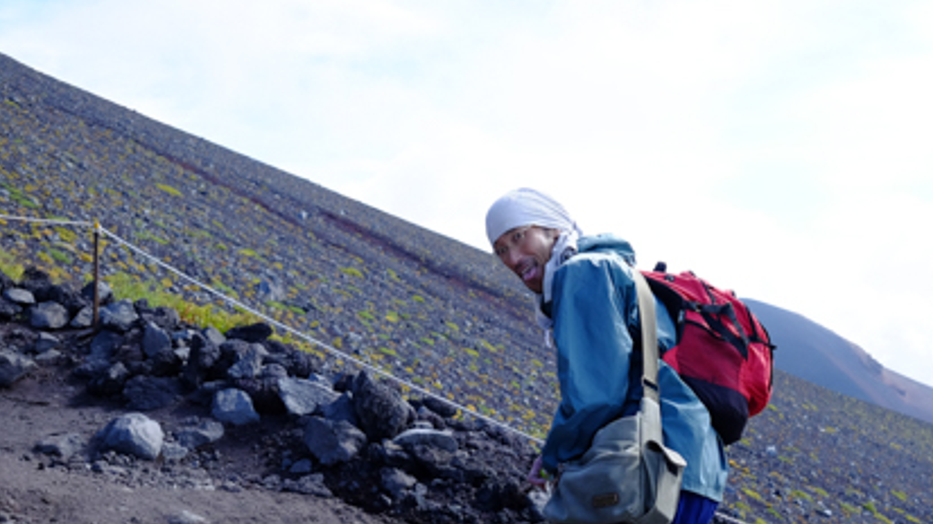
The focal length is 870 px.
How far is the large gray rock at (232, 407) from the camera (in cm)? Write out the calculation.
Endpoints: (210, 413), (258, 413)
Physical size ≈ 35.2 cm
Apparent size = 258 − 210 = 48 px
Depth = focal length × physical size / apparent size = 870 × 35.2 / 48 = 638.0 cm
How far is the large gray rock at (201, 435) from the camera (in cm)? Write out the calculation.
Endpoints: (175, 439), (223, 425)
Physical size ≈ 34.7 cm
Apparent size = √((223 − 175)² + (439 − 425)²) = 50 px
Depth = focal length × physical size / apparent size = 870 × 34.7 / 50 = 603.8 cm
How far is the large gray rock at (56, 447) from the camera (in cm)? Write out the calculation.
Endpoints: (33, 449), (84, 446)
Physical size ≈ 32.5 cm
Apparent size = √((84 − 33)² + (449 − 446)²) = 51 px
Depth = focal length × physical size / apparent size = 870 × 32.5 / 51 = 554.4 cm
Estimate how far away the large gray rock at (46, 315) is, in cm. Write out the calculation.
Endpoints: (28, 315), (68, 315)
Physical size ≈ 35.3 cm
Apparent size = 68 − 28 = 40 px
Depth = focal length × physical size / apparent size = 870 × 35.3 / 40 = 767.8 cm
